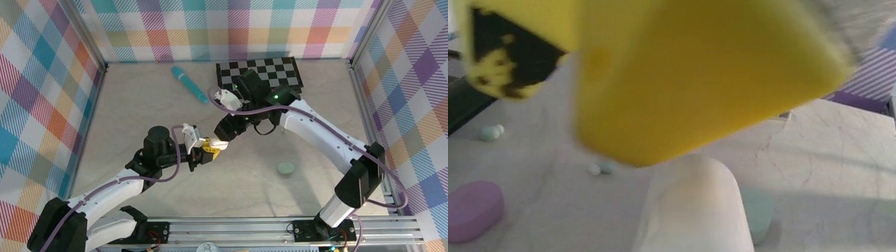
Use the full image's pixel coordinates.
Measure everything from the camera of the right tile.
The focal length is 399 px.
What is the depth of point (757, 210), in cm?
36.8
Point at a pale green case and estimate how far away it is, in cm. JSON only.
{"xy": [756, 212], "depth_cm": 36.7}
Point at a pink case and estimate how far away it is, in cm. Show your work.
Position in the image: (469, 212)
Edges: (455, 190), (483, 232)
Size in pixels = √((483 − 455)² + (232 − 190)²) = 50 px
Actual size ≈ 4.4 cm
Depth = focal length × actual size / size in pixels = 399 × 4.4 / 50 = 35.1 cm
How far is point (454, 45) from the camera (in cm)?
62.8
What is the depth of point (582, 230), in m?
0.357
